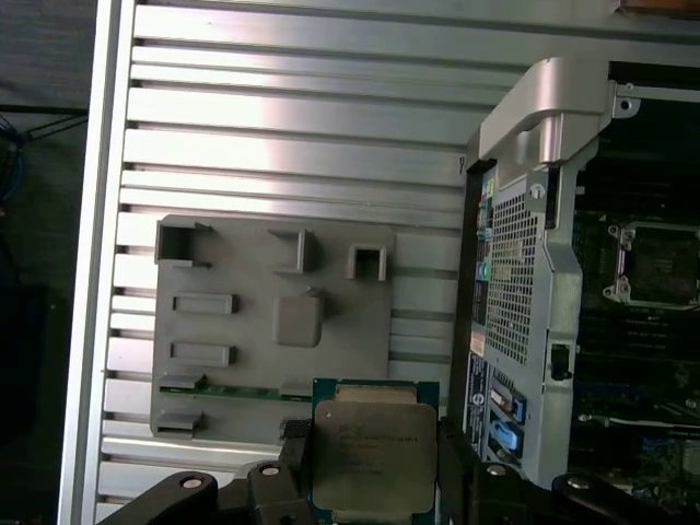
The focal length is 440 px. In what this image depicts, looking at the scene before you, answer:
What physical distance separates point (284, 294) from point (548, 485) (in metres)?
0.255

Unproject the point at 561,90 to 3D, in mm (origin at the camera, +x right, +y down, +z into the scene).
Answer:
(118, -97, 237)

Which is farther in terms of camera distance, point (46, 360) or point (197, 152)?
point (46, 360)

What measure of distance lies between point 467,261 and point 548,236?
13.9 cm

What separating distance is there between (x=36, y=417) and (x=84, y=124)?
2.866ft

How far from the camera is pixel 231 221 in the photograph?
1.327ft

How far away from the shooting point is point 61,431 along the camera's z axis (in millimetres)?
1257

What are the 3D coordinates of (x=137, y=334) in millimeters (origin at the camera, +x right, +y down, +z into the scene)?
(-202, 64, 413)

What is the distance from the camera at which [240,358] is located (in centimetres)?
40.3

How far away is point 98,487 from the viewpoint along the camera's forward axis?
0.410 m

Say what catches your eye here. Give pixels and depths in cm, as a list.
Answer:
- cpu [374,453]: 15.0 cm

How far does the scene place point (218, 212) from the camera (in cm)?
41.2

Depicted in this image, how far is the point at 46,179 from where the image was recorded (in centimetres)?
127.4

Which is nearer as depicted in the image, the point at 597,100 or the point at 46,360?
the point at 597,100

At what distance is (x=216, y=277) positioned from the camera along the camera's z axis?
0.403m

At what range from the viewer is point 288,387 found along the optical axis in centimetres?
39.2

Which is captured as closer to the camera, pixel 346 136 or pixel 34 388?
pixel 346 136

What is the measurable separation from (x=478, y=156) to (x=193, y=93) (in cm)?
27.2
